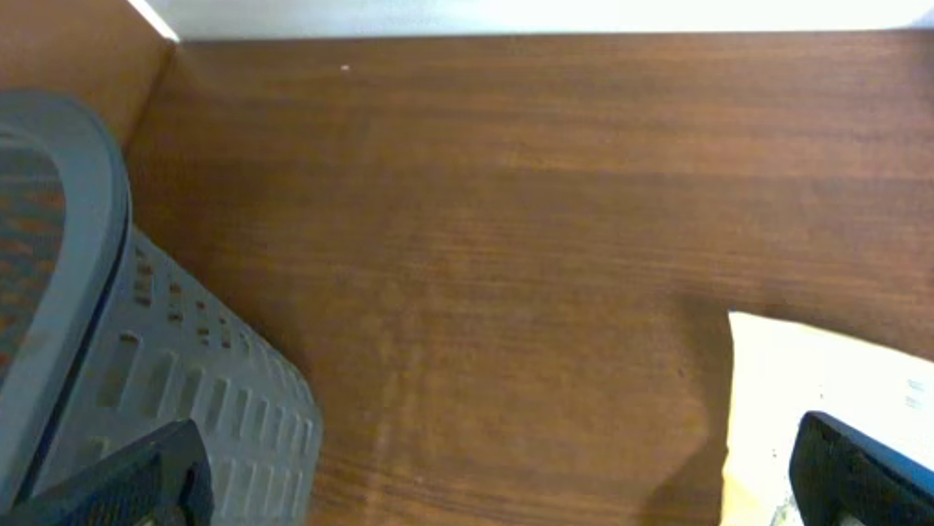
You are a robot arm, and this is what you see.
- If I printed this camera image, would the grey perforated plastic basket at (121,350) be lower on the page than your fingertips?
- No.
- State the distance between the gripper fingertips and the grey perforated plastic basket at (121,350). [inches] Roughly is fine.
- 7 inches.
